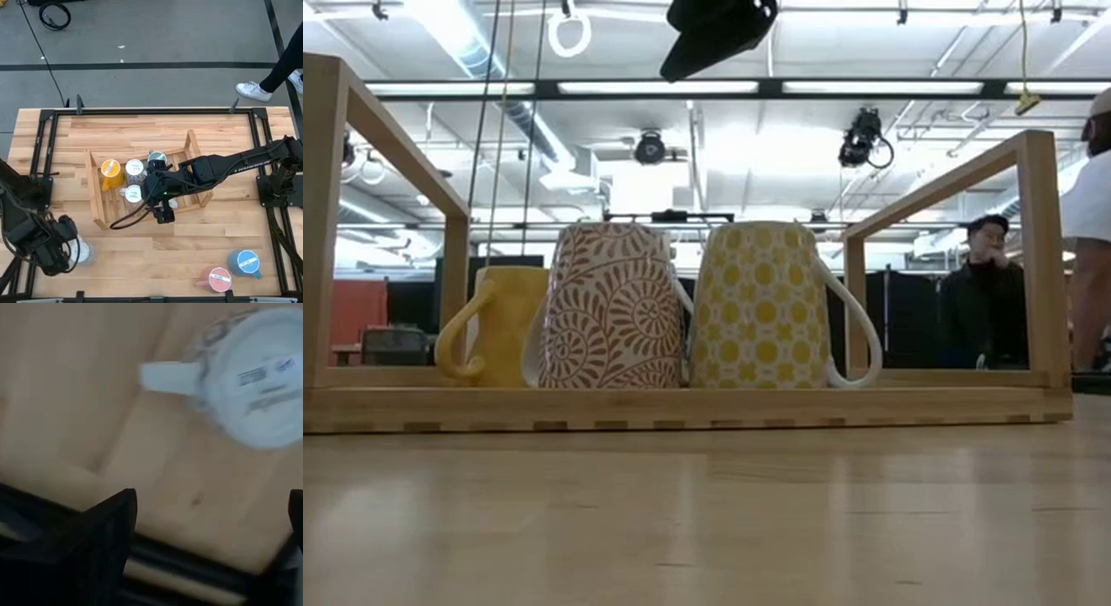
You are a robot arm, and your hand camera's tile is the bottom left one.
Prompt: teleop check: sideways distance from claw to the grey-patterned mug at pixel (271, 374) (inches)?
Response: 1.0 in right

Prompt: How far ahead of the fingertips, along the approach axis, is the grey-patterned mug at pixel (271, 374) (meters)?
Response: approximately 0.037 m

